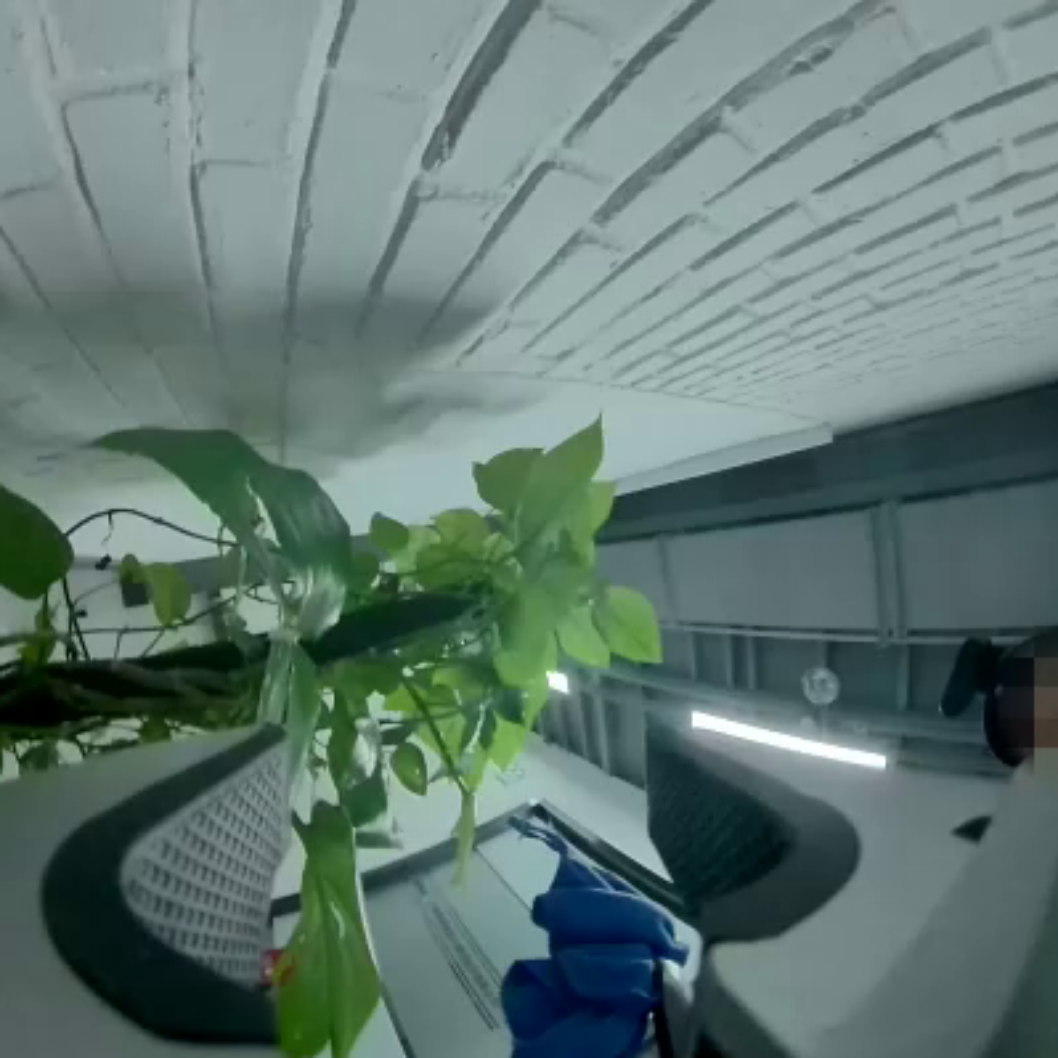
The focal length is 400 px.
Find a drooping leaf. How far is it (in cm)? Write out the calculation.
Pixel: (627, 624)
Edges: (628, 587), (628, 656)
Size in pixels = 656 - 587 = 69 px
Physical size ≈ 13.1 cm
Depth = focal length · physical size / size in pixels = 400 · 13.1 / 69 = 75.9 cm
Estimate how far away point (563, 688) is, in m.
3.751
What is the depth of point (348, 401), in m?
0.522
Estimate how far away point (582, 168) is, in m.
0.201
